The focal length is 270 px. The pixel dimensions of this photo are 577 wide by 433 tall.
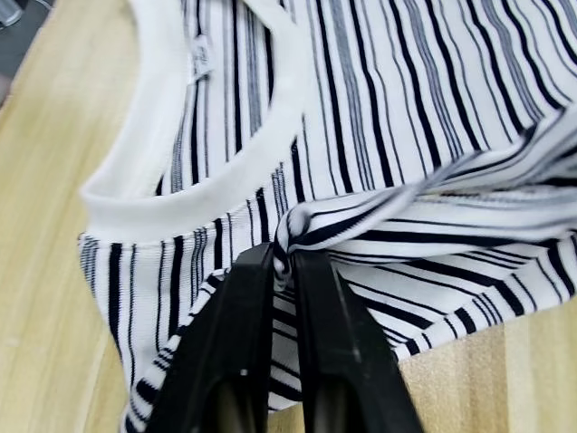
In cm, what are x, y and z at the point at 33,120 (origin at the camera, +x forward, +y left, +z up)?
(15.5, 14.2, 5.4)

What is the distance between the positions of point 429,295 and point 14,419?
0.573 feet

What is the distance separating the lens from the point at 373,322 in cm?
6.0

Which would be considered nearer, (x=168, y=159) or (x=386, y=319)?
(x=386, y=319)

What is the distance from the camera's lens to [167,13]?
0.498 ft

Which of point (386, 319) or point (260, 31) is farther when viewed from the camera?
point (260, 31)

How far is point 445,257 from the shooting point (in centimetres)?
10.1

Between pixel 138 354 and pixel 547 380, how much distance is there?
0.150 metres

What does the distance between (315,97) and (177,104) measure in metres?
0.065

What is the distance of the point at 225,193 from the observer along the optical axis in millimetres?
116

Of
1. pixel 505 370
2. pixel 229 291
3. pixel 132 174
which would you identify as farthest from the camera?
pixel 132 174

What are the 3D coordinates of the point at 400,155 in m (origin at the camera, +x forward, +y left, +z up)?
(0.115, -0.046, 0.025)

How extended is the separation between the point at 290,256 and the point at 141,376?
0.237 feet

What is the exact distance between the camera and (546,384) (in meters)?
0.093

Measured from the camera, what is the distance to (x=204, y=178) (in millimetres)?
118

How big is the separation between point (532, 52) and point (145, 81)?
0.605 feet

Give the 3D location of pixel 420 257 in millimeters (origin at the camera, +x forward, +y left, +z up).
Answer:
(100, -48, -15)

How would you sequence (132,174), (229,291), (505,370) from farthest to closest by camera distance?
(132,174), (505,370), (229,291)

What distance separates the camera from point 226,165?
0.118 m

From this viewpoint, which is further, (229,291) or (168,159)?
(168,159)

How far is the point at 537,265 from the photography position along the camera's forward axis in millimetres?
102

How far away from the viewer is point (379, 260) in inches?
3.87
